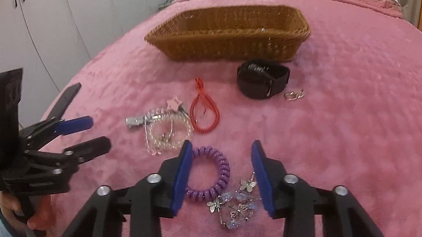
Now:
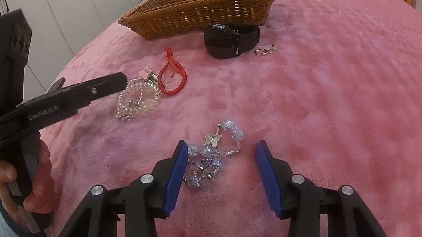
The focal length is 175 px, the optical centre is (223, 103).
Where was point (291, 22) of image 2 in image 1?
[317, 61]
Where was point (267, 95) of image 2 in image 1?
[296, 145]
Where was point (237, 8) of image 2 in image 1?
[269, 45]
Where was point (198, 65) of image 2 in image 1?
[231, 103]
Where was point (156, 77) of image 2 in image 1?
[187, 110]
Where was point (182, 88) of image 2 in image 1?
[215, 127]
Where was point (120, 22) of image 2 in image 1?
[146, 39]
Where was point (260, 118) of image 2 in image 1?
[289, 168]
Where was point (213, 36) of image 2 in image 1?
[248, 77]
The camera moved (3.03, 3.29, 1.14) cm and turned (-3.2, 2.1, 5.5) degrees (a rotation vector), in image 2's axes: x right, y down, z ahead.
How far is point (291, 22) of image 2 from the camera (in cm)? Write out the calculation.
In image 1: (317, 61)
Lens distortion: too large to triangulate
Depth by eye ≈ 24.8 cm
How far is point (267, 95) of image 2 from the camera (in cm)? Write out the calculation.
In image 1: (296, 145)
Lens distortion: too large to triangulate
Depth by eye ≈ 15.2 cm
